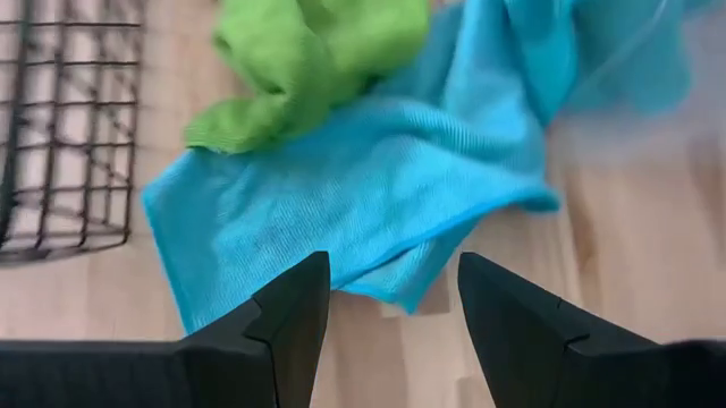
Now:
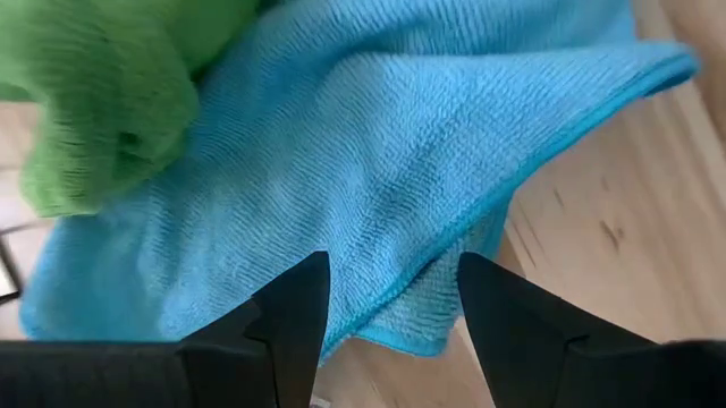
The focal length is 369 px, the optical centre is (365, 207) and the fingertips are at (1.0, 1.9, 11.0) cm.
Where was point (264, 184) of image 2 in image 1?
[325, 180]
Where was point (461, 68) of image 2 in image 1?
[452, 159]
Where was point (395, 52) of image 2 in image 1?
[424, 140]
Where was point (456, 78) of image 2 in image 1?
[449, 163]
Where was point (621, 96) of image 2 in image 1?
[511, 197]
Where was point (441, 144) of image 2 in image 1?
[430, 191]
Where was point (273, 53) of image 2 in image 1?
[363, 115]
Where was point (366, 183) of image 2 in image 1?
[383, 199]
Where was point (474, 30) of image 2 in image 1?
[464, 144]
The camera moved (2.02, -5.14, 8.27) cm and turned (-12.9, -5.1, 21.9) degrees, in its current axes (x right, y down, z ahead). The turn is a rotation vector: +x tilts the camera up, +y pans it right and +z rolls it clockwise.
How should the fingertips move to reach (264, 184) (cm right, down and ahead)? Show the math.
Same point in image 1: (325, 180)
Lens distortion: small
Without the rotation = (325, 180) rotated by (12.9, 5.1, -21.9) degrees = (333, 108)
Parallax in y = 108 - 184 = -76 px
Pixels from centre = 108 - 207 = -99 px
Depth = (focal length * move down - pixels from centre * move ahead) / parallax = (369 * (-5.14) - (-99) * 8.27) / (-76) = (-1896.66 - (-818.73)) / (-76) = -1077.93 / (-76) = 14.2 cm
Right of the camera = (x - centre x) * depth / focal length = (264 - 365) * 14.2 / 369 = -3.9 cm
Down from the camera = (y - centre y) * depth / focal length = (184 - 207) * 14.2 / 369 = -0.9 cm
Offset = (right, down, depth) - fingertips = (-3.9, -0.9, 14.2) - (1.0, 1.9, 11.0) = (-4.9, -2.8, 3.2) cm
Between the fingers? no
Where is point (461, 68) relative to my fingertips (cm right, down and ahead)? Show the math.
Same point in image 1: (452, 159)
Lens distortion: small
Without the rotation = (452, 159) rotated by (12.9, 5.1, -21.9) degrees = (451, 31)
Parallax in y = 31 - 68 = -37 px
Pixels from centre = 31 - 207 = -176 px
Depth = (focal length * move down - pixels from centre * move ahead) / parallax = (369 * (-5.14) - (-176) * 8.27) / (-37) = (-1896.66 - (-1455.52)) / (-37) = -441.14 / (-37) = 11.9 cm
Right of the camera = (x - centre x) * depth / focal length = (461 - 365) * 11.9 / 369 = 3.1 cm
Down from the camera = (y - centre y) * depth / focal length = (68 - 207) * 11.9 / 369 = -4.5 cm
Offset = (right, down, depth) - fingertips = (3.1, -4.5, 11.9) - (1.0, 1.9, 11.0) = (2.1, -6.4, 0.9) cm
Between the fingers? no
